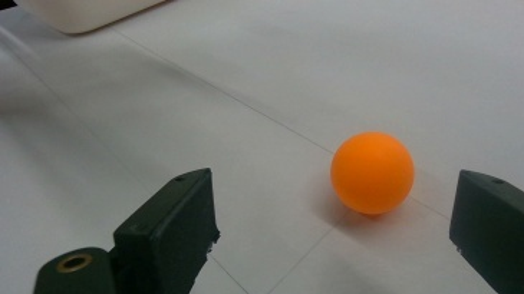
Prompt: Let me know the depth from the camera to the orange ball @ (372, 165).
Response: Approximately 13.7 centimeters.

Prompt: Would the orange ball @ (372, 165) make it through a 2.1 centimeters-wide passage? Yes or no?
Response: No.

